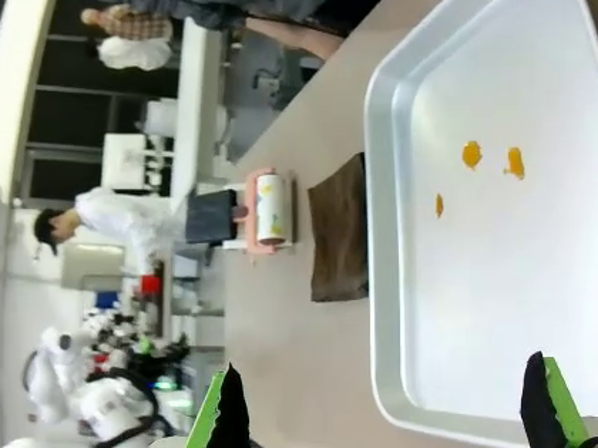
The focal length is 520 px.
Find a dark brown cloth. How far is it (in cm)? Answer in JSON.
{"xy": [339, 198], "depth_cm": 62.0}
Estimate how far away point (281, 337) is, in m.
0.818
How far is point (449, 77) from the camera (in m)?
0.434
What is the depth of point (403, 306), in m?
0.482
